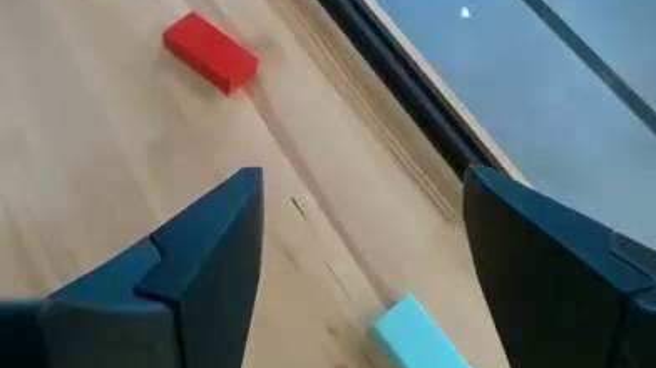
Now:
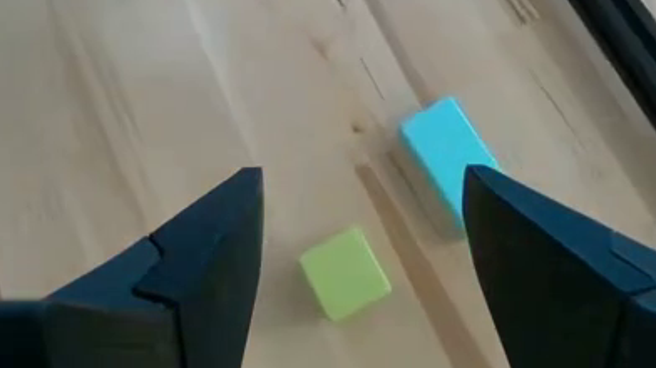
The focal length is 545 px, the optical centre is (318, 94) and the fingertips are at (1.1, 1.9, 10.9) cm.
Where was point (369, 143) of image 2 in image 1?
[343, 342]
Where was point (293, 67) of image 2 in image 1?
[266, 274]
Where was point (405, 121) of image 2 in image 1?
[375, 319]
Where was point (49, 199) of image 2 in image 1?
out of view
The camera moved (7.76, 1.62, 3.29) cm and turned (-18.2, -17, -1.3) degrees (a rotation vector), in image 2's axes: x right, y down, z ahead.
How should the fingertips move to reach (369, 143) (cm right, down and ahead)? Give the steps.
In image 1: (343, 342)
Lens distortion: small
Corrected for the turn = (343, 342) rotated by (18.2, 17, 1.3) degrees = (500, 163)
Disparity in x = 500 - 369 = 131 px
Pixels from centre = 500 - 318 = 182 px
Depth = (focal length × move right - pixels from centre × move ahead) / disparity = (545 × 7.76 - 182 × 3.29) / 131 = (4229.2 - 598.78) / 131 = 3630.42 / 131 = 27.7 cm
Right of the camera = (x - centre x) × depth / focal length = (369 - 318) × 27.7 / 545 = 2.6 cm
Down from the camera = (y - centre y) × depth / focal length = (143 - 94) × 27.7 / 545 = 2.5 cm
Offset = (right, down, depth) - fingertips = (2.6, 2.5, 27.7) - (1.1, 1.9, 10.9) = (1.5, 0.6, 16.8) cm
Is that point where the fingertips would close? no
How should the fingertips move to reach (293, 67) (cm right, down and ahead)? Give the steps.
In image 1: (266, 274)
Lens distortion: small
Corrected for the turn = (266, 274) rotated by (18.2, 17, 1.3) degrees = (427, 96)
Disparity in x = 427 - 293 = 134 px
Pixels from centre = 427 - 318 = 109 px
Depth = (focal length × move right - pixels from centre × move ahead) / disparity = (545 × 7.76 - 109 × 3.29) / 134 = (4229.2 - 358.61) / 134 = 3870.59 / 134 = 28.9 cm
Right of the camera = (x - centre x) × depth / focal length = (293 - 318) × 28.9 / 545 = -1.3 cm
Down from the camera = (y - centre y) × depth / focal length = (67 - 94) × 28.9 / 545 = -1.4 cm
Offset = (right, down, depth) - fingertips = (-1.3, -1.4, 28.9) - (1.1, 1.9, 10.9) = (-2.4, -3.3, 18.0) cm
Is that point where the fingertips would close? no
